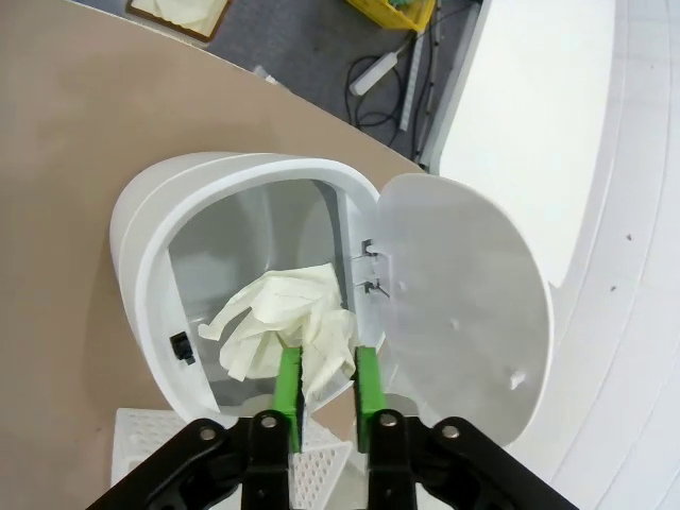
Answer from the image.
Question: Could you estimate how far the crumpled paper near (282, 312) is from the camera, in millimeters?
Answer: Around 131 millimetres

Question: How far away from the viewer does the hinged lid near (457, 288) sit, in millimeters?
Answer: Around 142 millimetres

Question: Measured from the camera, is point (607, 153) farther than point (389, 151)?
Answer: Yes

Question: Estimate how far from the lens point (589, 225) is. [millimeters]
Answer: Around 1105 millimetres

Question: i need the depth for point (529, 80)
[millimeters]
Answer: Around 510 millimetres

Question: Point (253, 23) or point (393, 487): which one is farther away from the camera?
Answer: Point (253, 23)

Question: Depth reading at point (284, 337), in millimeters?
Answer: Around 135 millimetres

